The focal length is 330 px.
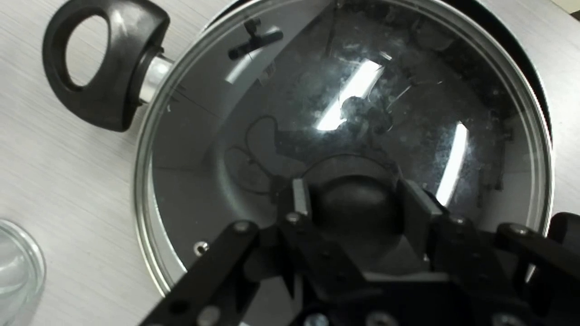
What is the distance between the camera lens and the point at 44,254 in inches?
13.09

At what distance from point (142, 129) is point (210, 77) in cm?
5.4

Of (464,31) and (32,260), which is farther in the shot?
(32,260)

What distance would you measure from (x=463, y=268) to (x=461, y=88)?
0.476ft

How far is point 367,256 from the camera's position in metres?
0.16

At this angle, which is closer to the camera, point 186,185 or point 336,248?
point 336,248

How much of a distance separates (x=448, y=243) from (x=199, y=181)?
0.15 meters

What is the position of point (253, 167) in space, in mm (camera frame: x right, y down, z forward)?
(-24, 2, 209)

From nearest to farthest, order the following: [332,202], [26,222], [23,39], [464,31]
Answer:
1. [332,202]
2. [464,31]
3. [23,39]
4. [26,222]

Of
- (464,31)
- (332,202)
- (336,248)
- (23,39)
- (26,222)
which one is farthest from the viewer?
(26,222)

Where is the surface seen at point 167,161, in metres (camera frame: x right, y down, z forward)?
(-0.079, -0.002, 0.211)

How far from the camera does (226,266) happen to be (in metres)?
0.10

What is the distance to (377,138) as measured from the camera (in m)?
0.20

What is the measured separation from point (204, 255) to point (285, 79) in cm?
12.9

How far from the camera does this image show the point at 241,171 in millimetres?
210

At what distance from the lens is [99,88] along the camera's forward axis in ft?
0.66

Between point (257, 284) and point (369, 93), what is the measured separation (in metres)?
0.13

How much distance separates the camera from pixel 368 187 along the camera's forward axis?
0.538 ft

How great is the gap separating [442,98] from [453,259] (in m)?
0.13

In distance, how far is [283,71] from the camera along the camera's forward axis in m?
0.20

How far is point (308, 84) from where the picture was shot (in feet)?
0.67

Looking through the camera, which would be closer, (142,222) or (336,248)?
(336,248)

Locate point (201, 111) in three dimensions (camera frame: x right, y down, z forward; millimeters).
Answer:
(-56, -33, 207)
